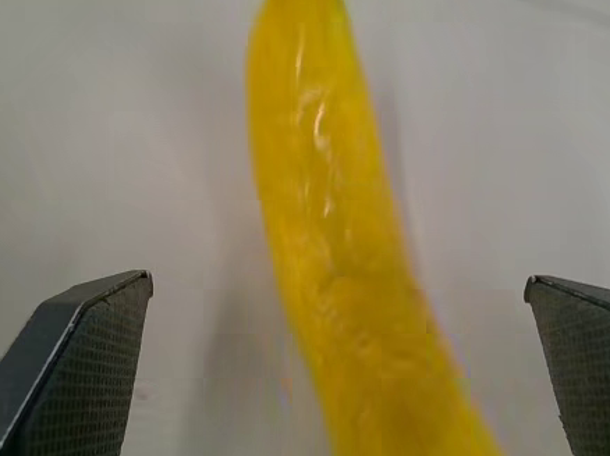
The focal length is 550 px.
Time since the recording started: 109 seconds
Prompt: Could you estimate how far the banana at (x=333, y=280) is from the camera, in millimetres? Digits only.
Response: 126

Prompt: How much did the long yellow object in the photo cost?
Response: The photo can't tell us what it cost.

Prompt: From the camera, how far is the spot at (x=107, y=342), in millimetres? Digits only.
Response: 78

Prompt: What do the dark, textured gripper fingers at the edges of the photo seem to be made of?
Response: They seem to be made of rubber or plastic.

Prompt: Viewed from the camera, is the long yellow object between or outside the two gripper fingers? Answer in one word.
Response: Between

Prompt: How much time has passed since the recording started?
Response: 109 seconds have passed since the recording started.

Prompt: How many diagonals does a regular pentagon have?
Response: Five diagonals

